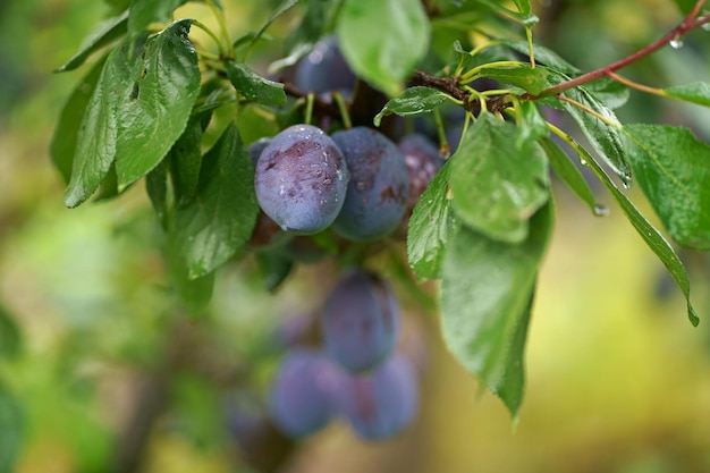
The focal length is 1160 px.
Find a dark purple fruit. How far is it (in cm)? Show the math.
Position in the image: (371, 185)
Endpoints: (370, 128), (372, 238)
Size in the image = √((372 − 370)² + (238 − 128)²) = 110 px
True size ≈ 4.2 cm
Distance = focal length × true size / size in the image = 1160 × 4.2 / 110 = 44.3 cm
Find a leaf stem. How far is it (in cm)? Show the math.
Position in the image: (636, 85)
Endpoints: (607, 74), (667, 95)
Size in the image = √((667 − 607)² + (95 − 74)²) = 64 px
True size ≈ 1.9 cm
Distance = focal length × true size / size in the image = 1160 × 1.9 / 64 = 34.4 cm
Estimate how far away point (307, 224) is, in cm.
39.9
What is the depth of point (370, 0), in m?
0.309
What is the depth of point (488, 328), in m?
0.324
